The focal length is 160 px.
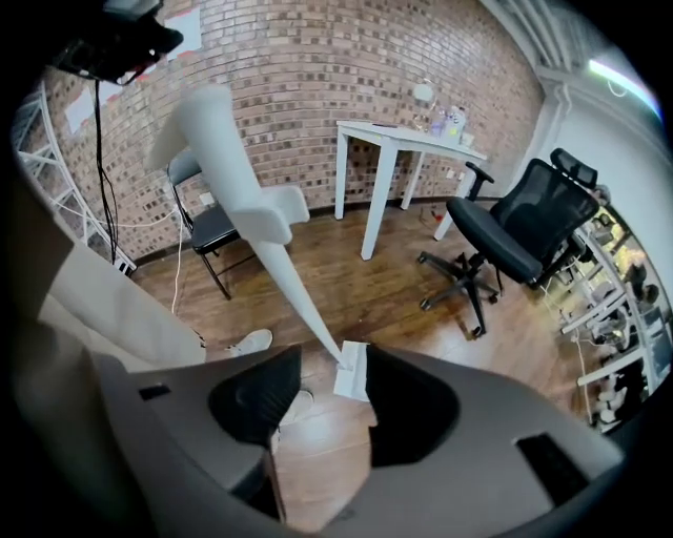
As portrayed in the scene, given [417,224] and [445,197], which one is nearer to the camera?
[417,224]

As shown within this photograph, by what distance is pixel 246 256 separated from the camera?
1.062 meters

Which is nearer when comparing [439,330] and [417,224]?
[439,330]

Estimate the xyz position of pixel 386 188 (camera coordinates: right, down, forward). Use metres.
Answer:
(0.244, -0.370, 0.682)

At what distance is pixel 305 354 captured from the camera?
69.2 centimetres

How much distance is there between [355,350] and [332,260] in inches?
23.27

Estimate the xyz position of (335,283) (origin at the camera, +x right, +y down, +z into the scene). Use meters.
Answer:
(0.008, 0.097, 0.944)

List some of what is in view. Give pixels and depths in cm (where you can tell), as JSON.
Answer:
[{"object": "pan", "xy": [355, 370], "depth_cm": 61.4}, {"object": "white table", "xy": [404, 142], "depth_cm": 51.1}, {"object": "office chair", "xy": [514, 238]}, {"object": "handle", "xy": [243, 201]}]

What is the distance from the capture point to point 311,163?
1.030 m

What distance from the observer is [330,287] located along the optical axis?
92.6 centimetres

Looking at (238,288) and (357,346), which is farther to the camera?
(238,288)

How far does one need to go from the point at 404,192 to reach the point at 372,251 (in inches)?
36.20

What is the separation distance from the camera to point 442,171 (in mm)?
1373

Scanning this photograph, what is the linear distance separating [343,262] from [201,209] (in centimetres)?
116.0

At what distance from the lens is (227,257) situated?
1.054m

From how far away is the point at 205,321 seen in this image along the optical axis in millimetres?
756

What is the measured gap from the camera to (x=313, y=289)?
0.917 metres

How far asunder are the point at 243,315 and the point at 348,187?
123.7cm
